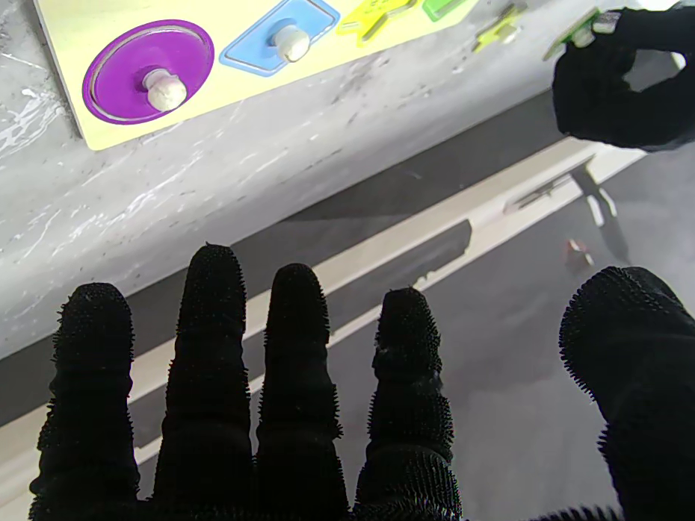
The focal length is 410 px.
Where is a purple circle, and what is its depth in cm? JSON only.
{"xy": [167, 45], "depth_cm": 13.5}
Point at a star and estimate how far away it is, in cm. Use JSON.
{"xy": [364, 23], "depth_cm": 18.8}
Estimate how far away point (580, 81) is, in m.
0.29
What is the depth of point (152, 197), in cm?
25.3
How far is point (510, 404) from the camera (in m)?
0.60
